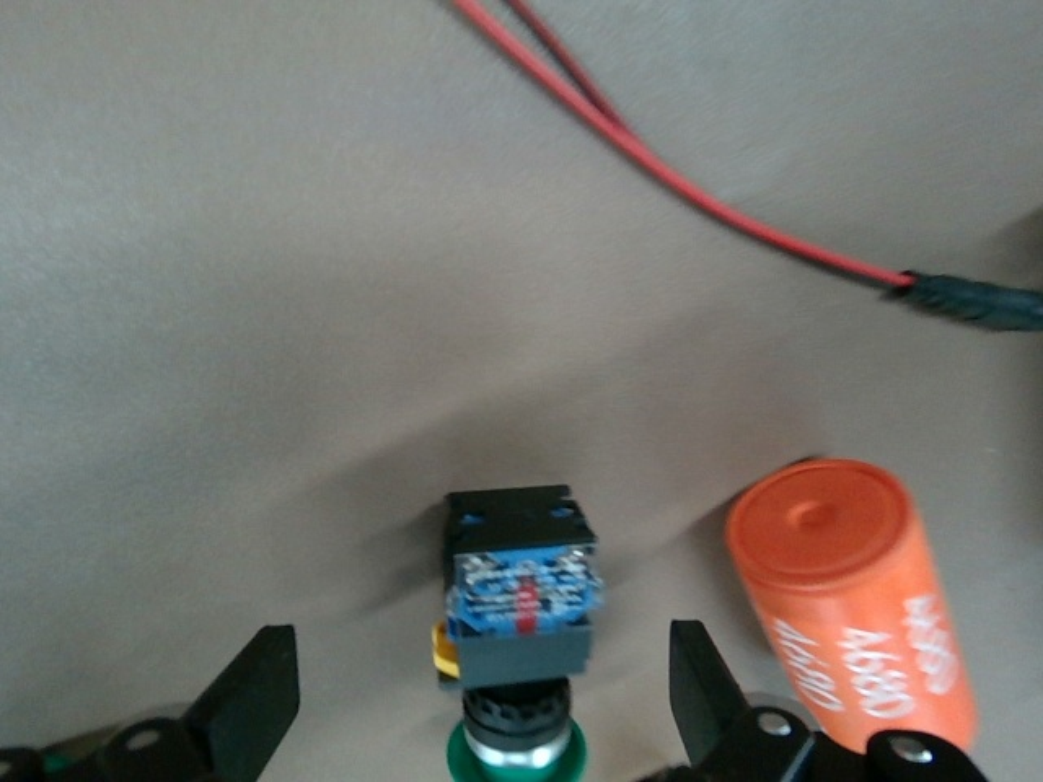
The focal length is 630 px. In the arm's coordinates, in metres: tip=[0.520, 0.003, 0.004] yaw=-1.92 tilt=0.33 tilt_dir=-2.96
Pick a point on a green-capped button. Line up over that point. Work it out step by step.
Green-capped button: pixel (519, 629)
Where the gripper would land: (486, 636)
Gap right in the image: about 0.007 m
Gap up in the image: about 0.014 m
Image right, in the arm's axes = (cos(yaw), sin(yaw)) = (cos(-1.92), sin(-1.92)) = (-0.342, -0.940)
Image up, in the arm's axes = (-sin(yaw), cos(yaw)) = (0.940, -0.342)
Move = gap right * image right + gap up * image up = 0.007 * (-0.342, -0.940) + 0.014 * (0.940, -0.342) = (0.011, -0.011) m
Goal = tip + move = (0.520, 0.003) + (0.011, -0.011) = (0.531, -0.008) m
Distance to move = sqrt(0.011^2 + (-0.011)^2) = 0.016 m
Lined up before moving (within 0.02 m)? 0.016 < 0.02, so yes
